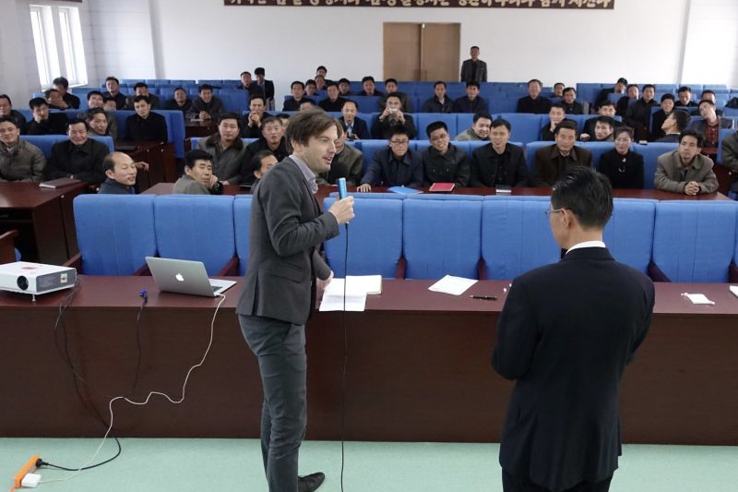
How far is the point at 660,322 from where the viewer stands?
2.71m

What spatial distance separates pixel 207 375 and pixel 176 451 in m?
0.36

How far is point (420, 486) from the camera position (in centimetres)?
270

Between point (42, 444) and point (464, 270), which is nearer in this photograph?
point (42, 444)

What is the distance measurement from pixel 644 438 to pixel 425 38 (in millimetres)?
11739

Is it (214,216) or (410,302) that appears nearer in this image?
(410,302)

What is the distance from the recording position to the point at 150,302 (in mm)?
2902

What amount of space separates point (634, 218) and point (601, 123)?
300 cm

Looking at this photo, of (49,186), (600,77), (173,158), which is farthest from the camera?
(600,77)

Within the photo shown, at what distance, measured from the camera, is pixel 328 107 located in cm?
918

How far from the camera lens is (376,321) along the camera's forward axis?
2812 millimetres

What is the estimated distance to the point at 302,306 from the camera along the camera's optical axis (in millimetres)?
2118

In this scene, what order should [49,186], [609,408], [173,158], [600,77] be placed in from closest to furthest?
[609,408]
[49,186]
[173,158]
[600,77]

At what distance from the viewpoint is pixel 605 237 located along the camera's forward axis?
3.54 m

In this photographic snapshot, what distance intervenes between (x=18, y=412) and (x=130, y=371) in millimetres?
560

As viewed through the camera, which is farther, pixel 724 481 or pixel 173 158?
pixel 173 158

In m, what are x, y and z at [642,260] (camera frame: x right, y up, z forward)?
(1.49, -0.08, 3.59)

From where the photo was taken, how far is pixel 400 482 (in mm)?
2733

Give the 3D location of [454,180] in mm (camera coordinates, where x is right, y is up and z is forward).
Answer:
(687, 525, 5378)

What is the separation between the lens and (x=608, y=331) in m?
1.46

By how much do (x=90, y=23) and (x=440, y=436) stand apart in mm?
14017

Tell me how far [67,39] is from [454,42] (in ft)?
25.2

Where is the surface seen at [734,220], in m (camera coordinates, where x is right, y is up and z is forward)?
(1.95, 0.14, 3.47)
